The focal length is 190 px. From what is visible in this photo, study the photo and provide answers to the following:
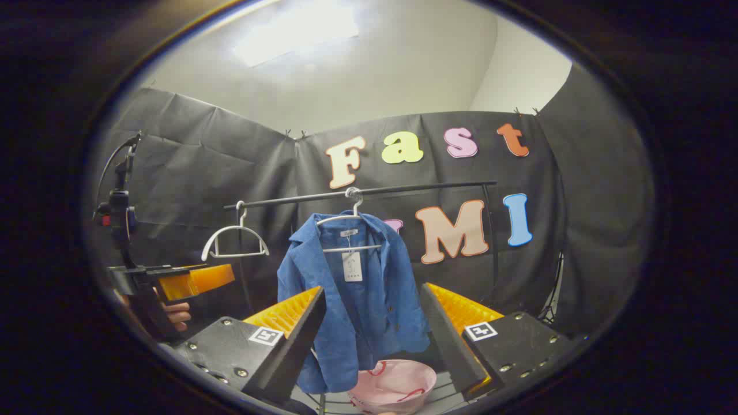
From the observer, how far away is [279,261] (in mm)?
834

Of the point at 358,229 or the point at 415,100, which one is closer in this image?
the point at 358,229

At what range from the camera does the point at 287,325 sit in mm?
79

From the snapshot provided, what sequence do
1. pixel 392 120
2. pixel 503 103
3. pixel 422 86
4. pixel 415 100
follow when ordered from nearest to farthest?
pixel 392 120 < pixel 503 103 < pixel 422 86 < pixel 415 100

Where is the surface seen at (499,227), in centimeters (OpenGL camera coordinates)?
(65.8, -8.9, -76.8)

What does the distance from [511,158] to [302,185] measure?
1280mm

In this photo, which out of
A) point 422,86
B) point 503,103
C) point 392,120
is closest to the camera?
point 392,120

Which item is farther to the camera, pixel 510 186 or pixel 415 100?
pixel 415 100

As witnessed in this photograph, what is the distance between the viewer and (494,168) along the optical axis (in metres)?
0.829

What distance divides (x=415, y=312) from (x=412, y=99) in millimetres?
2528

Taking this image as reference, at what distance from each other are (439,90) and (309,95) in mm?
1654

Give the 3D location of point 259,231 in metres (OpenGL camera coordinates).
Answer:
(-0.536, -0.104, -0.771)

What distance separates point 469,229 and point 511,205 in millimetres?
298

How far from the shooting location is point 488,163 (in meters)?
0.845

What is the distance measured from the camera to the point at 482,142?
2.870ft

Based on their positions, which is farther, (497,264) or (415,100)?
(415,100)

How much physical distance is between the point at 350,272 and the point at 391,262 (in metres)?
0.130

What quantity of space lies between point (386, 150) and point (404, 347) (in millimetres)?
1091

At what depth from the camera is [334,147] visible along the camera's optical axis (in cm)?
107.6

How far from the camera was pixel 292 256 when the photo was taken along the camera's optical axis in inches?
13.37

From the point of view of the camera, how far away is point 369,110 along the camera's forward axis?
84.47 inches

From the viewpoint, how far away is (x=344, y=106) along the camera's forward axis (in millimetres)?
2008

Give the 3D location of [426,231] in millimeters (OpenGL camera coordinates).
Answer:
(274, -103, -849)
